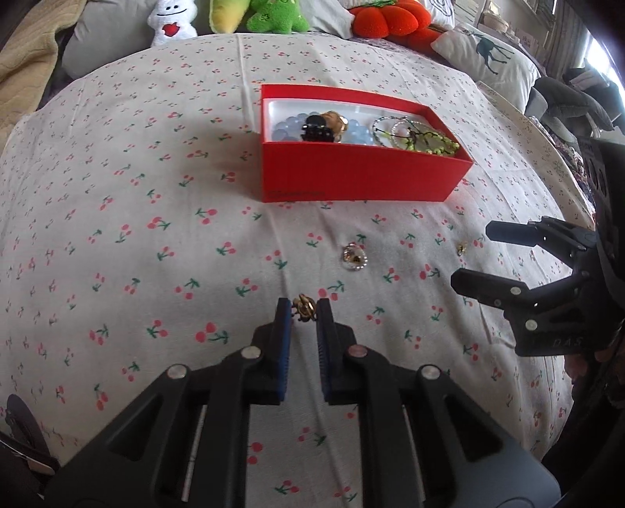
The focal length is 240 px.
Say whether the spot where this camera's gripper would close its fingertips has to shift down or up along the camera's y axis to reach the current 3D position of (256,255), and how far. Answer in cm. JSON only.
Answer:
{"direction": "up", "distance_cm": 2.9}

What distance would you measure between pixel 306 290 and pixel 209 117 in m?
0.20

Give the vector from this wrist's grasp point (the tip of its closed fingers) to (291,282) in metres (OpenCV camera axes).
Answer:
(-0.006, -0.013, 0.013)

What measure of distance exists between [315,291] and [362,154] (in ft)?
0.31

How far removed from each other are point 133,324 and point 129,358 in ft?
0.07

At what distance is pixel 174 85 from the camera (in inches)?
9.76

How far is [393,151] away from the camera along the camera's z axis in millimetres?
146

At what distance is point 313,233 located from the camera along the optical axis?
0.545ft

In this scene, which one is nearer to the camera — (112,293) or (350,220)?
(112,293)

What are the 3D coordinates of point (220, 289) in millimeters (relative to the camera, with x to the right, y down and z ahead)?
(-47, 25, 133)

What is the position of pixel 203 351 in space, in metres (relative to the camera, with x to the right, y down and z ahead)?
(-0.053, 0.058, 0.114)

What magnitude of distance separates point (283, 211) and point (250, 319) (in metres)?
0.08

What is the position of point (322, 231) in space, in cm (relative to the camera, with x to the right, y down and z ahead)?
(1.4, -1.0, 16.8)

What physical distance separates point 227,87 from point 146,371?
1.048ft

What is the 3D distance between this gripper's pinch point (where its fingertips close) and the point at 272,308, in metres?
0.02

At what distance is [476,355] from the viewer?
12.5cm

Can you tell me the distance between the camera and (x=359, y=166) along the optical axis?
0.515ft

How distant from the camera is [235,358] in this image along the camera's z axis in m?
0.07

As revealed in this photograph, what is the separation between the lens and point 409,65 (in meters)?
0.39

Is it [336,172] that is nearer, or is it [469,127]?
[336,172]

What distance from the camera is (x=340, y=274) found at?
153 mm

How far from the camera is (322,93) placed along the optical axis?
18.7 centimetres

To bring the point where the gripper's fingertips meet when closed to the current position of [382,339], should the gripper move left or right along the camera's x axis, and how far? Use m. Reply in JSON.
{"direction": "right", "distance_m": 0.049}

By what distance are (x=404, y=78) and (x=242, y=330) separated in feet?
1.60

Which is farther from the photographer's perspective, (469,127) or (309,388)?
(469,127)

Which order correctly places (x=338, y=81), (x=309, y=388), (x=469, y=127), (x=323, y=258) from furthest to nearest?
1. (x=469, y=127)
2. (x=338, y=81)
3. (x=323, y=258)
4. (x=309, y=388)

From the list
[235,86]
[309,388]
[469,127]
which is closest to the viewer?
[309,388]
